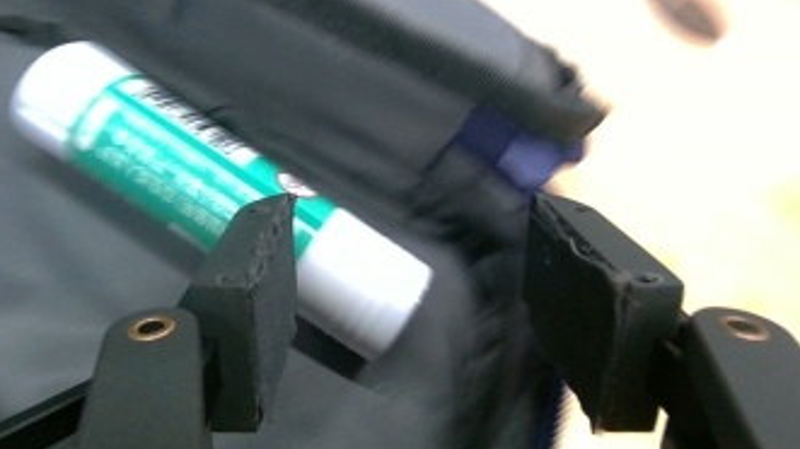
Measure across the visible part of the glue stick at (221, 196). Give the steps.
Physical size ≈ 9.7 cm
Endpoints: (29, 70), (407, 318)
Apparent size = √((407 − 29)² + (318 − 70)²) = 452 px
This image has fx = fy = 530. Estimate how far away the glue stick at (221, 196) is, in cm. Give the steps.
Depth = focal length × physical size ÷ apparent size = 530 × 9.7 ÷ 452 = 11.4 cm
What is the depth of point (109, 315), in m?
0.12
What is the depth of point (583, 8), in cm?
23.8
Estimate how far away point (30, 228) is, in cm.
12.2
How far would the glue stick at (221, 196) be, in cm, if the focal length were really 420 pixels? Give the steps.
Depth = focal length × physical size ÷ apparent size = 420 × 9.7 ÷ 452 = 9.0 cm
